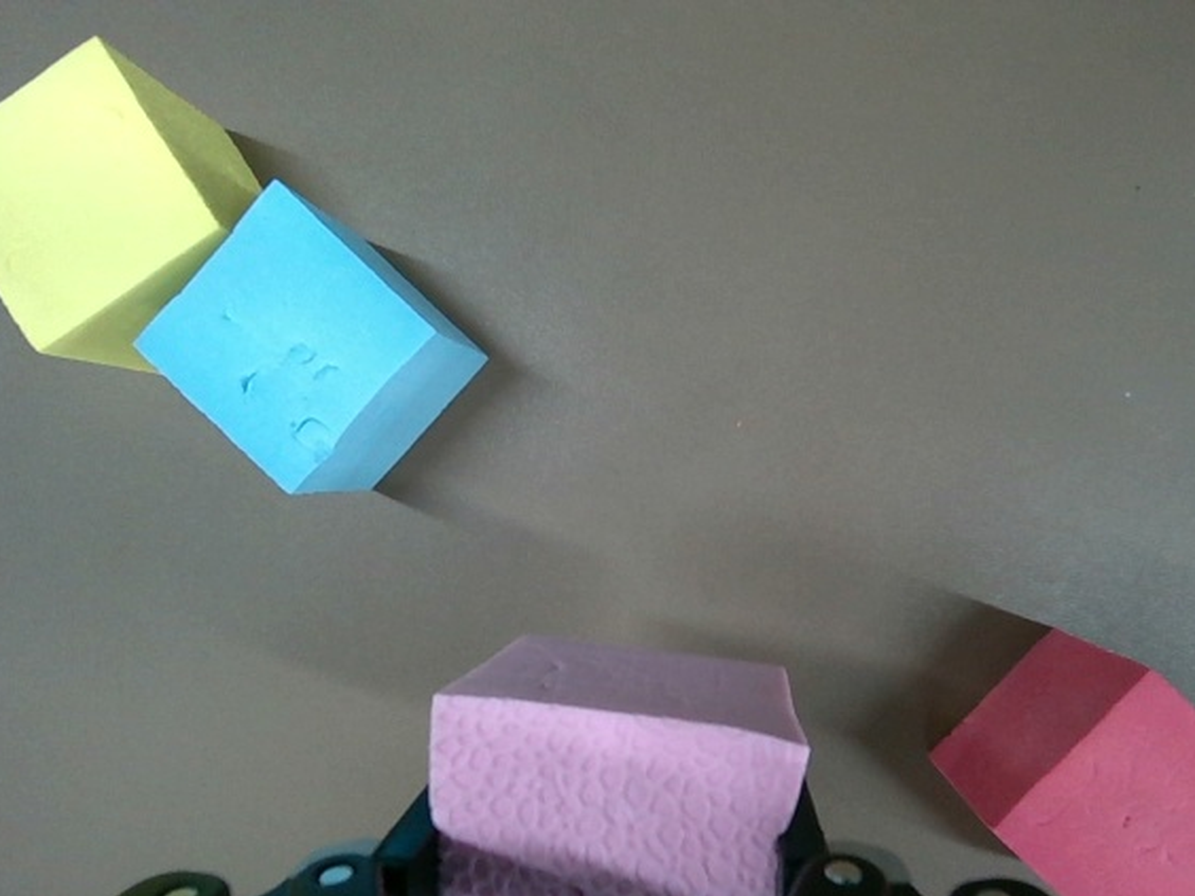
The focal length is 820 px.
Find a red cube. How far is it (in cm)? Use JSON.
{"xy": [1113, 786], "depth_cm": 21.9}
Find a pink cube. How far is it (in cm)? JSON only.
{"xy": [613, 818], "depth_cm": 12.4}
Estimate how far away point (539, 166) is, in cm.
27.3
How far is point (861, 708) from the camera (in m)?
0.281
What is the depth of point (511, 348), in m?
0.277
